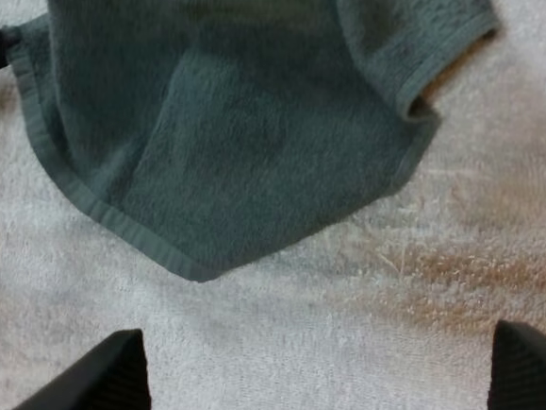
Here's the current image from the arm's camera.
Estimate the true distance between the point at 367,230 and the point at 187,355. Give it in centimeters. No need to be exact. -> About 13 cm
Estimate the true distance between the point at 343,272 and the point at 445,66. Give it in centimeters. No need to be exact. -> About 12 cm
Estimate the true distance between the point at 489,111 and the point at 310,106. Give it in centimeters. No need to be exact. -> About 10 cm
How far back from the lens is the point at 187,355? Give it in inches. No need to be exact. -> About 14 in
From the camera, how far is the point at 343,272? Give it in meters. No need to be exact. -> About 0.32 m
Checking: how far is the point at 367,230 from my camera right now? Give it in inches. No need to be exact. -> About 13 in
